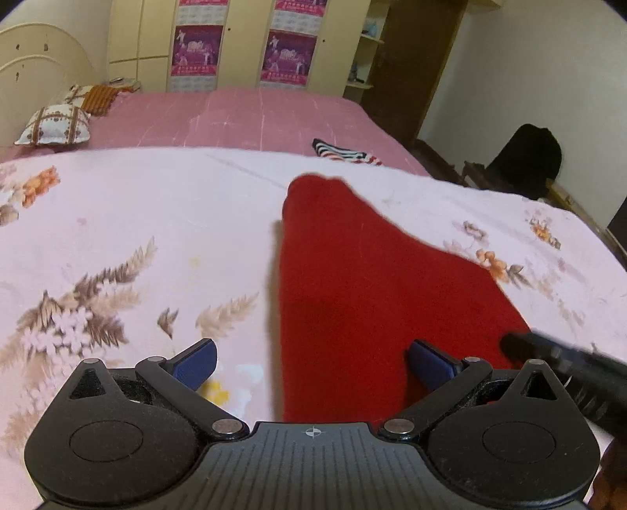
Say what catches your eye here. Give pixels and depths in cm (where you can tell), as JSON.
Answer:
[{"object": "soft red fleece garment", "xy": [352, 283]}, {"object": "pale floral bedsheet", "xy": [137, 219], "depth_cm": 24.9}]

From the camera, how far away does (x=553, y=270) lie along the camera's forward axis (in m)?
0.36

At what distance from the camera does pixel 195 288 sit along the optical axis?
212mm

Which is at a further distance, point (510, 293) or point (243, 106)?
point (243, 106)

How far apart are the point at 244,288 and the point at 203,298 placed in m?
0.03

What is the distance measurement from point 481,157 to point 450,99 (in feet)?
2.90

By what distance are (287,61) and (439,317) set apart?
2.51m

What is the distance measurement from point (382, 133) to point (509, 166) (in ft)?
4.35

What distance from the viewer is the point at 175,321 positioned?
18.8 centimetres

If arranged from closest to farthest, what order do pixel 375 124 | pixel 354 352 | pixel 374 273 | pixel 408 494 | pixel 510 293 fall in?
1. pixel 408 494
2. pixel 354 352
3. pixel 374 273
4. pixel 510 293
5. pixel 375 124

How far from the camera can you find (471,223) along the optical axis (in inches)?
15.37

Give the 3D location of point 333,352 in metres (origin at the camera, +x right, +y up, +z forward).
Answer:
(0.011, -0.044, 0.156)

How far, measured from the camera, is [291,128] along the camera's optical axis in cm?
111.9

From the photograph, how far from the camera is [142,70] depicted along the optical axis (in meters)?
1.68

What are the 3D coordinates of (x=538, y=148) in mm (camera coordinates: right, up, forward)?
(1731, 950, 1609)

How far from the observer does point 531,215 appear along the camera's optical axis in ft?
1.55

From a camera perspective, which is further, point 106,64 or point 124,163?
point 106,64

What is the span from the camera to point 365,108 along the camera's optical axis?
279.1cm
